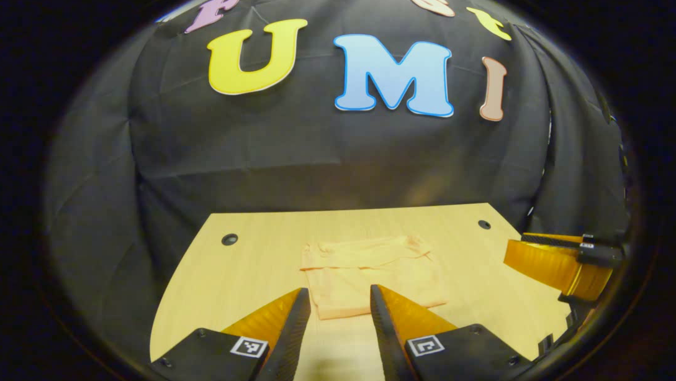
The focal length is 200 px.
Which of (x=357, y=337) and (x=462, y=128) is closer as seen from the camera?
(x=357, y=337)

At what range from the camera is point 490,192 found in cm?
74.4

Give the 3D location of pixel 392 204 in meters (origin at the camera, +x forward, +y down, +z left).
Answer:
(0.760, 0.062, -0.216)

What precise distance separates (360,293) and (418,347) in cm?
40.9

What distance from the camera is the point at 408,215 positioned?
0.721 m

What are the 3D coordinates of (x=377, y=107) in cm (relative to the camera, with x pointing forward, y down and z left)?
(58.9, -30.9, -12.8)

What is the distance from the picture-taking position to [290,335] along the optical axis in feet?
0.244

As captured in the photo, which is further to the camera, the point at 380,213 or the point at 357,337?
the point at 380,213

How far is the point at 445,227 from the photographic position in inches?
24.85

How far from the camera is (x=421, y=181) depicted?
71.0 centimetres

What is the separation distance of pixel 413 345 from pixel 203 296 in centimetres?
55.1

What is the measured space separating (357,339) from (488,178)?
0.864 metres

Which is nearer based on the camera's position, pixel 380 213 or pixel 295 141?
pixel 295 141

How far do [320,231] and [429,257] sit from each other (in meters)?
0.365

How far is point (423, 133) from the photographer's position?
624 millimetres

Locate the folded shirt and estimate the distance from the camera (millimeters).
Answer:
[371, 275], 462 millimeters

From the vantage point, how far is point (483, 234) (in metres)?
0.582

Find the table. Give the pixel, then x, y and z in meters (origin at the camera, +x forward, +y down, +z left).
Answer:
(241, 275), at (0.454, 0.261, 0.271)

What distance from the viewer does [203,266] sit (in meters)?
0.466
